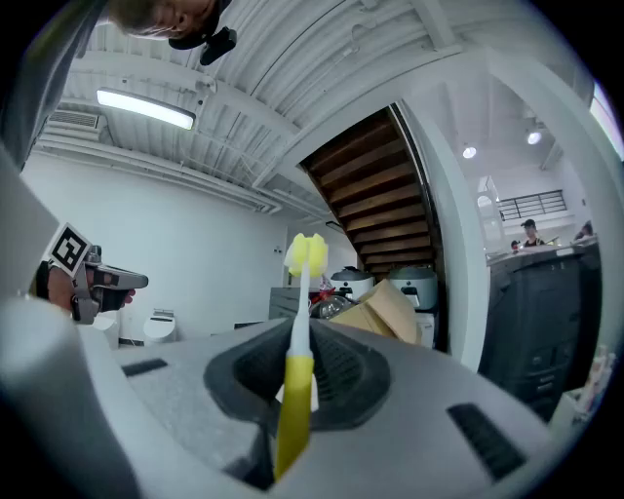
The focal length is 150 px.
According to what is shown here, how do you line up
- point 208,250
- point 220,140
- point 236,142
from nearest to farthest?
1. point 220,140
2. point 236,142
3. point 208,250

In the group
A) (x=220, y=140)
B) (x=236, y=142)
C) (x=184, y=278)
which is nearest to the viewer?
(x=220, y=140)

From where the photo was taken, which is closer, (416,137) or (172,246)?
(416,137)

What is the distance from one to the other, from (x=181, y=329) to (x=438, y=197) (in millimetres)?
3797

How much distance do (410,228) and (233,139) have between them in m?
2.651

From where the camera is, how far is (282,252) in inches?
118.55

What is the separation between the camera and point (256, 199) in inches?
93.50

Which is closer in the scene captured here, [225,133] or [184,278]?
[225,133]

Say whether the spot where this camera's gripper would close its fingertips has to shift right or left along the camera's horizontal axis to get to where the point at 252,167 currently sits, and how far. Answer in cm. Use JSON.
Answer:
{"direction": "left", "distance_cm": 80.3}

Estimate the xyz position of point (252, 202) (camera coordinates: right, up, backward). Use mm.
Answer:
(-995, 876, -2604)

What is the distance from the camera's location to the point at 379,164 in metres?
1.423

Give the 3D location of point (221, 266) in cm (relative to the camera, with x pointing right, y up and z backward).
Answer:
(-134.7, -28.9, -218.9)

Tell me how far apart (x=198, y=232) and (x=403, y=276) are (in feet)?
9.175

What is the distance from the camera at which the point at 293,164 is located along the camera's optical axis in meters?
1.701

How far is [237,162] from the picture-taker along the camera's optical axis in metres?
1.905

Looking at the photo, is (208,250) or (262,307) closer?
(208,250)

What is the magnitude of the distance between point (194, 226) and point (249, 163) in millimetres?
1288

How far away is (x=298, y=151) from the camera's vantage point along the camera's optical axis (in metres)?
1.492

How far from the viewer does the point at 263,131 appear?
1.418 m

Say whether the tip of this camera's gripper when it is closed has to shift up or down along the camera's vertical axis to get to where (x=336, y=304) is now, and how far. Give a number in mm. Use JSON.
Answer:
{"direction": "down", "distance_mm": 344}

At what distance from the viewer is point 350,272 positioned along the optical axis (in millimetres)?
1674

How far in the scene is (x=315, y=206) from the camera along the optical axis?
2.765 metres

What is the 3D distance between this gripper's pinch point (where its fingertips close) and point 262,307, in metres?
2.779

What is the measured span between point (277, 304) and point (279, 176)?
1.913 m

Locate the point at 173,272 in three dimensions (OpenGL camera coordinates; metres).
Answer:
(-1.898, -0.341, -1.680)

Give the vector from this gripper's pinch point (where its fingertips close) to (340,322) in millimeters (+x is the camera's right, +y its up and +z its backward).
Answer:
(175, -293, -533)

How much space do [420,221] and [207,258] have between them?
3178 millimetres
